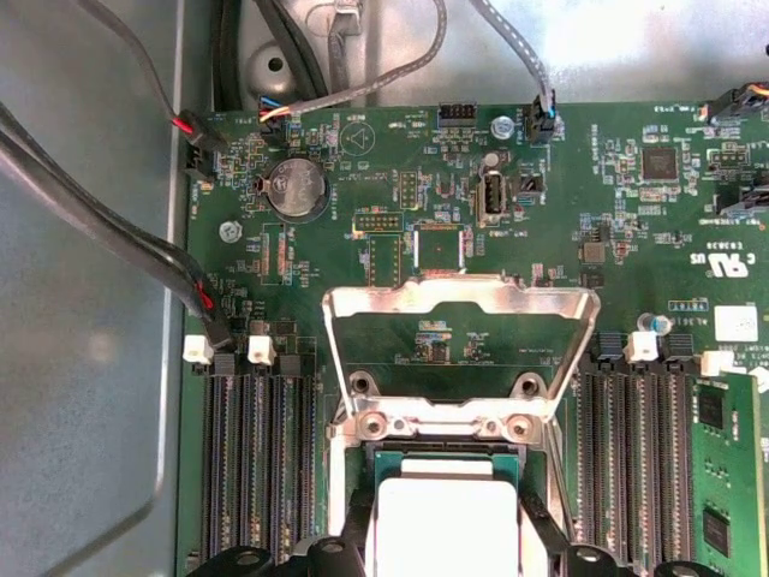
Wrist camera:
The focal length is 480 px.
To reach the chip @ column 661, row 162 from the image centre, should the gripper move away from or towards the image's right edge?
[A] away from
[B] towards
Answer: [B]
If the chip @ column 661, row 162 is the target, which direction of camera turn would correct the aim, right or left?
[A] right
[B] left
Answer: [A]
